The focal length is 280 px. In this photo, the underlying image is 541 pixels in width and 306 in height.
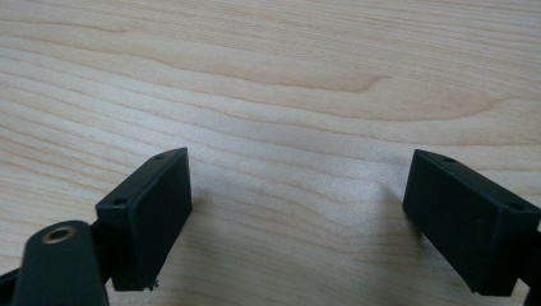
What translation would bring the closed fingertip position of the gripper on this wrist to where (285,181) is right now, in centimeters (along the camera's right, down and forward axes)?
(-0.1, 0.6, 2.7)

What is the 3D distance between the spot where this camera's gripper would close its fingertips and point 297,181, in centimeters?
2.8

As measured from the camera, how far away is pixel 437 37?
6.63 inches

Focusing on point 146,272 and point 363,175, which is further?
point 363,175

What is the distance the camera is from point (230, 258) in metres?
0.129

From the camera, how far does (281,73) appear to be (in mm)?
161

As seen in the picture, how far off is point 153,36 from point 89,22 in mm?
46

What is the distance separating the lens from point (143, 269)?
0.228ft

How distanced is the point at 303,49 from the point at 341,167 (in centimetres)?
7.7

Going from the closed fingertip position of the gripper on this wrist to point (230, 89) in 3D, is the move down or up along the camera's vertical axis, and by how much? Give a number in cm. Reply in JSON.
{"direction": "up", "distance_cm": 4.5}

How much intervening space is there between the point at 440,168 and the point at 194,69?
0.137 m

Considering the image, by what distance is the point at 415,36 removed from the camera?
0.169 meters

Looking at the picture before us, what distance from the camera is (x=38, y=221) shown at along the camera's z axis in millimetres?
137

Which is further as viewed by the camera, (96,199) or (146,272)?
(96,199)

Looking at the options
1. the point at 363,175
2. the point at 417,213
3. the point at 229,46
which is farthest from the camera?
the point at 229,46

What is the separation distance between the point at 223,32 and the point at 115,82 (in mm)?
72

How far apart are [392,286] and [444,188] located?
6.3 cm

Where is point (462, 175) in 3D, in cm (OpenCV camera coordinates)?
(5.5, 0.6, 7.9)

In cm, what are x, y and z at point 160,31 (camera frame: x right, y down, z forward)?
(-7.0, -7.8, 17.5)

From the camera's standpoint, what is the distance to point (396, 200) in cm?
13.4

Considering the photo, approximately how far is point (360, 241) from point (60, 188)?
153mm

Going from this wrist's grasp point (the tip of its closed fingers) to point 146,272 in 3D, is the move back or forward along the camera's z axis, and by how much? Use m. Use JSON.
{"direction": "back", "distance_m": 0.041}

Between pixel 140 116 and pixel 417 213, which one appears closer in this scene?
pixel 417 213

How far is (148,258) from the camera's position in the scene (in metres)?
0.072

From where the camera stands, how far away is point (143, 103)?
6.19 inches

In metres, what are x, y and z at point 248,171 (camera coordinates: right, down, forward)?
(-0.011, 0.009, 0.142)

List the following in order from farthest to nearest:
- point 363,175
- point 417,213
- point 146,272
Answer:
point 363,175 → point 417,213 → point 146,272
